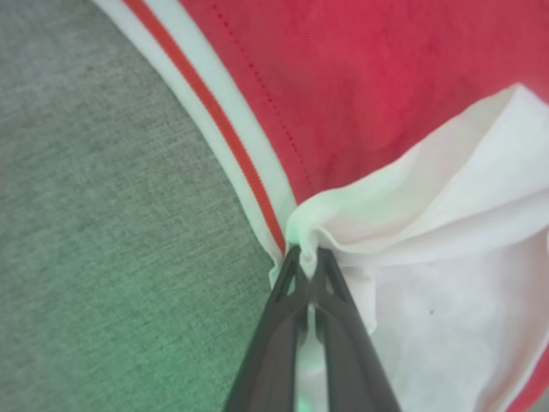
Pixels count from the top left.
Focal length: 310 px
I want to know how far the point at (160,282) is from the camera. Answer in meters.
~0.090 meters
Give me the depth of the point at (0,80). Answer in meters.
~0.082 meters
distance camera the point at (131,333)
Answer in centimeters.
~9.4 centimeters
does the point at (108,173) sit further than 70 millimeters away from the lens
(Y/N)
Y
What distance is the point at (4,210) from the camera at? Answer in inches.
~3.4 inches
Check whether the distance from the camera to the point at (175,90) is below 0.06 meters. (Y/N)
N
